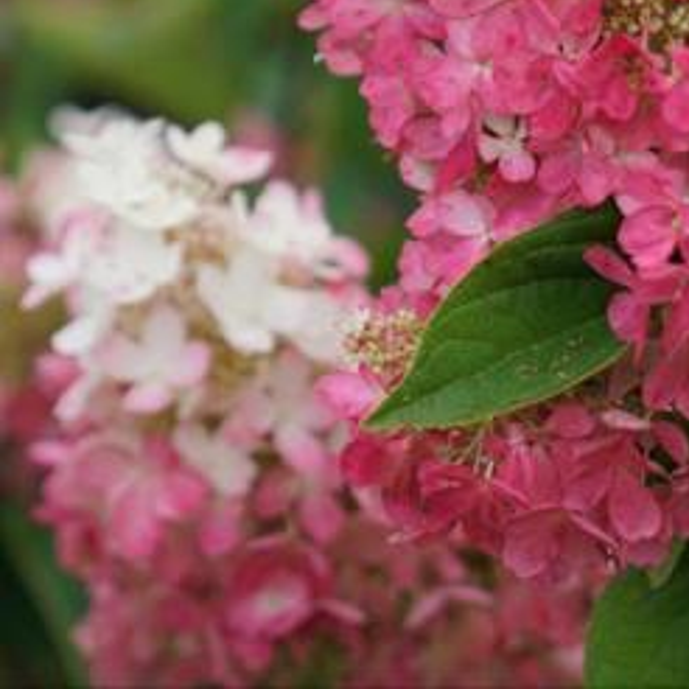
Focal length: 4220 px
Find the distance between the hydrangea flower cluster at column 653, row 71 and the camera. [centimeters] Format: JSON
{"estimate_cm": 83.6}
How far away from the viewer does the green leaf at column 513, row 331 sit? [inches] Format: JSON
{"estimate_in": 33.0}
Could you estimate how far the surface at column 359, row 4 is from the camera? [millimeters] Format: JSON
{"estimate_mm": 865}
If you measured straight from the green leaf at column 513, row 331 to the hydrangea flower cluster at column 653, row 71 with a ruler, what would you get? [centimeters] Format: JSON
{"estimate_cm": 5.9}
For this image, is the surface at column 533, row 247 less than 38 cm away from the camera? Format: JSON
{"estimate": false}
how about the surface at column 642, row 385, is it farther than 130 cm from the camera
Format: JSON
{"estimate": false}
